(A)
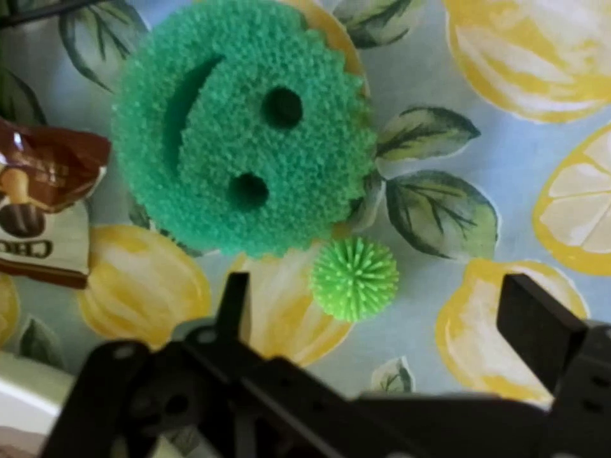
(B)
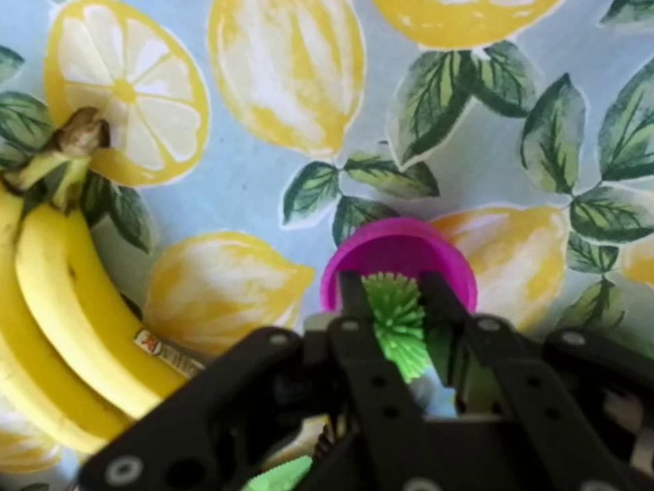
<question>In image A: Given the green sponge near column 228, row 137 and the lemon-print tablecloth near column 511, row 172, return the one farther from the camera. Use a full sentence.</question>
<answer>Of the green sponge near column 228, row 137 and the lemon-print tablecloth near column 511, row 172, the camera is farther from the lemon-print tablecloth.</answer>
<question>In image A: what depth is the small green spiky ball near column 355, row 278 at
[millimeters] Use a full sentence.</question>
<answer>From where the picture was taken, the small green spiky ball near column 355, row 278 is about 197 mm away.</answer>
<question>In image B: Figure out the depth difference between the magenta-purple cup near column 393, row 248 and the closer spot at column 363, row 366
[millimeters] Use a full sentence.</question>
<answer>The magenta-purple cup near column 393, row 248 is more remote from the camera than the spot at column 363, row 366 by 96 mm.</answer>
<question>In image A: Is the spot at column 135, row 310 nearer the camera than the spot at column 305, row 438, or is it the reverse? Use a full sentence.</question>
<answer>Between the spot at column 135, row 310 and the spot at column 305, row 438, the one closer to the camera is the spot at column 305, row 438.</answer>
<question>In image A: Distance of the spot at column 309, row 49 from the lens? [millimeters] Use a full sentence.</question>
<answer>Seen from the camera, the spot at column 309, row 49 lies at a depth of 157 mm.</answer>
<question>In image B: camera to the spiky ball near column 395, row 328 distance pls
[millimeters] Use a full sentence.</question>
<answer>As far as I can tell, the spiky ball near column 395, row 328 is 161 mm from the camera.</answer>
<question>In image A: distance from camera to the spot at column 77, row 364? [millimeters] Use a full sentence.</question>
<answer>The spot at column 77, row 364 has a depth from the camera of 259 mm.</answer>
